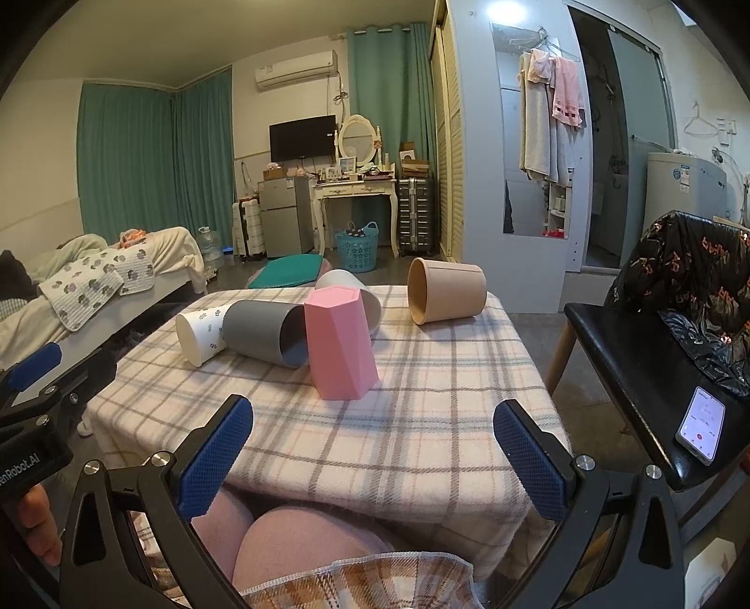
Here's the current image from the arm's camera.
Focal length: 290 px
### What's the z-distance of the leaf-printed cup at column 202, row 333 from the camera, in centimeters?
roughly 29.8 cm

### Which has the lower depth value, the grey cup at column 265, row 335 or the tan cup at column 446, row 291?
the grey cup

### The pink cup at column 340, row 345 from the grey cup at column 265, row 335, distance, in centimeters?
roughly 9.4 cm

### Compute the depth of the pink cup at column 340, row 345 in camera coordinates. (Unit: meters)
roughly 0.240 m

